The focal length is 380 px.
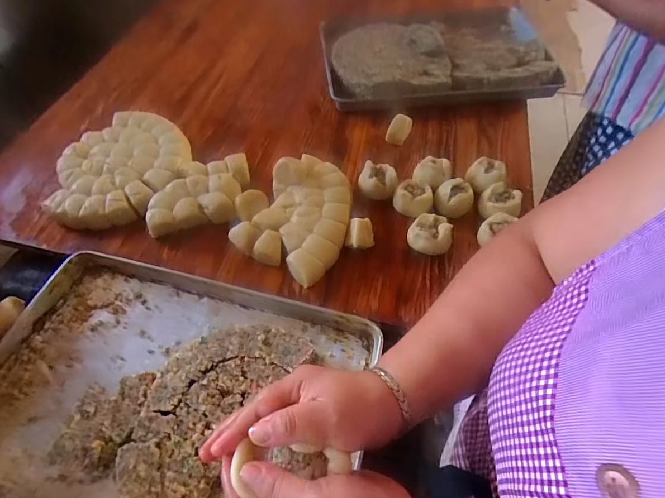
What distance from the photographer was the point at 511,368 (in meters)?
0.271

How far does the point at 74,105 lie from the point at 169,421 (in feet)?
3.006

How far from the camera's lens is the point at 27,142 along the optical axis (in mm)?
976

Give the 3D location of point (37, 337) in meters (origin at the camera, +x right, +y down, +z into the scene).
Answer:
(-0.518, 0.155, 0.660)

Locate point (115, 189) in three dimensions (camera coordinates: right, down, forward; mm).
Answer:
(-452, -124, 783)

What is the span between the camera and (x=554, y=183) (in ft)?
4.049

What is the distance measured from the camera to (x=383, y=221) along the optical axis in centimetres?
76.3

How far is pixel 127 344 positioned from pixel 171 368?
5.34 inches

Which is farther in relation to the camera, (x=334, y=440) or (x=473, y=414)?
(x=473, y=414)

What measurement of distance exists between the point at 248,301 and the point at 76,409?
0.297 meters

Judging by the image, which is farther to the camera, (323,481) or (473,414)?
(473,414)

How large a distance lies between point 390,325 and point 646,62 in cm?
71.7

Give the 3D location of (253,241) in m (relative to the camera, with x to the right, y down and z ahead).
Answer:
(-0.150, -0.014, 0.712)

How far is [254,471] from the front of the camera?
273 millimetres

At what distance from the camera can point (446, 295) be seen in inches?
13.92

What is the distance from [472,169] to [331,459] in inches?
26.33

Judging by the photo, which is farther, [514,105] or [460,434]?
[514,105]

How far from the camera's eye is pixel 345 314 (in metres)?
0.649

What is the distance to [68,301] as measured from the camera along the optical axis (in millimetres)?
702

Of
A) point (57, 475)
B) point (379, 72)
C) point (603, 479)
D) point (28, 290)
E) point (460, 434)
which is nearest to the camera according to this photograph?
point (603, 479)

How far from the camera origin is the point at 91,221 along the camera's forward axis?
74.8 cm

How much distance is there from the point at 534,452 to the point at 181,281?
0.628 m

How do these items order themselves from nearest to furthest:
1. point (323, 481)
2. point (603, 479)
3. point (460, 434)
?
1. point (603, 479)
2. point (323, 481)
3. point (460, 434)
